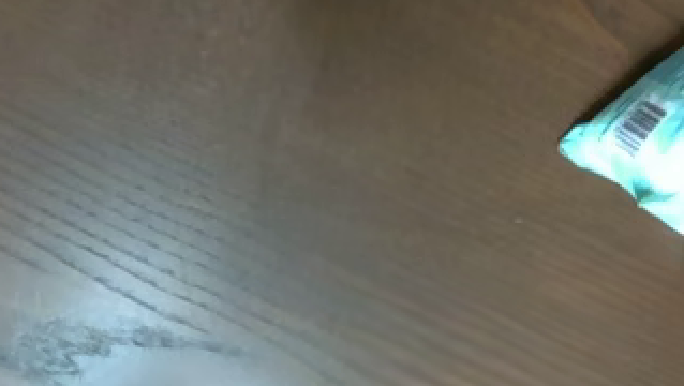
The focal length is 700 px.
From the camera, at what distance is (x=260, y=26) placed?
0.284 meters

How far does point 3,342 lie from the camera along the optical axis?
28.9cm

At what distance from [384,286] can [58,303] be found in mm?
137

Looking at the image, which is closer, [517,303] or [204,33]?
[204,33]

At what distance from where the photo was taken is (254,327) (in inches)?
11.75

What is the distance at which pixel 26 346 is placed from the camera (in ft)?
0.952

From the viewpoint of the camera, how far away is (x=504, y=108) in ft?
0.976

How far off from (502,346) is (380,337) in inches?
2.22

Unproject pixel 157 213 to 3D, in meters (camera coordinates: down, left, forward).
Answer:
(0.009, 0.076, 0.289)

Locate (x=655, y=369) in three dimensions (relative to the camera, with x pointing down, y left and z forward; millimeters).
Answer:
(83, -148, 320)

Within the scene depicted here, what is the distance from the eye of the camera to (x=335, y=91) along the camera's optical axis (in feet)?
0.951

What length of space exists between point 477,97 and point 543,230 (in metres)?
0.066

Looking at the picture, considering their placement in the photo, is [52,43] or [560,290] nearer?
[52,43]

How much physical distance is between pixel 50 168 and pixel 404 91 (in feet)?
0.482

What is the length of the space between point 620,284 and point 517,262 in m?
0.051

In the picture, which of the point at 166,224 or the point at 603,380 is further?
the point at 603,380

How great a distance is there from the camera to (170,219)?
11.41 inches

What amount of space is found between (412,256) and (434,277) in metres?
0.014

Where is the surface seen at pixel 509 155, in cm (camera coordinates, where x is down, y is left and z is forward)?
(-1.6, -7.2, 30.0)

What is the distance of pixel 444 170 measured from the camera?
29.8 centimetres

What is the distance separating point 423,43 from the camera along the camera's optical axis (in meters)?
0.291
